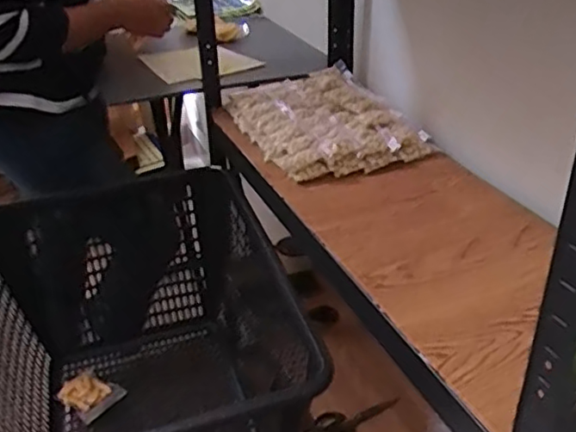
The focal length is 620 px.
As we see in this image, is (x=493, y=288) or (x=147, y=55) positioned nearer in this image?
(x=493, y=288)

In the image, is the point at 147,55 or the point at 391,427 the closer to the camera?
the point at 391,427

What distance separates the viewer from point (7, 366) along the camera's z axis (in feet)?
3.135

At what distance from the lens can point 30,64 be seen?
3.995 feet

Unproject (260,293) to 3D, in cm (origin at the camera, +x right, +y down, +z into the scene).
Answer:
(-5.5, 15.5, 125.5)

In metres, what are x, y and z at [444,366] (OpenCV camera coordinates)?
(0.158, 0.151, 0.619)

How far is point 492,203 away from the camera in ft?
2.887

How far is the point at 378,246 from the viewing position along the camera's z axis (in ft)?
2.673

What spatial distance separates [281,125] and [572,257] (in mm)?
722

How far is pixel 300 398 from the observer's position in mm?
691

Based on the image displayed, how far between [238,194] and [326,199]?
0.312m

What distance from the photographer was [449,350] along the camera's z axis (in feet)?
2.090

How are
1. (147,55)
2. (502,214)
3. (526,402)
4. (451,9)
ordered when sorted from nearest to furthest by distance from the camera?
(526,402)
(502,214)
(451,9)
(147,55)

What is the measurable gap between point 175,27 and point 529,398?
4.239ft

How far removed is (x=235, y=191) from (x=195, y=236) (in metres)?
0.128

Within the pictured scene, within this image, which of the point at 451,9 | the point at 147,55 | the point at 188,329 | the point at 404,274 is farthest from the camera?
the point at 147,55

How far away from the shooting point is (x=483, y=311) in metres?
0.693

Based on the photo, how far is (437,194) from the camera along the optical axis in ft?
3.044

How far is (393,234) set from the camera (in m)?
0.840

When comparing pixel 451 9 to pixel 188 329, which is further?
pixel 188 329

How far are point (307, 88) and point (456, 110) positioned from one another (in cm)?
29.3

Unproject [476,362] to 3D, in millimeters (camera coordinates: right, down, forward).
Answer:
(192, 149, 623)

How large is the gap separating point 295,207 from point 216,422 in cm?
35.5
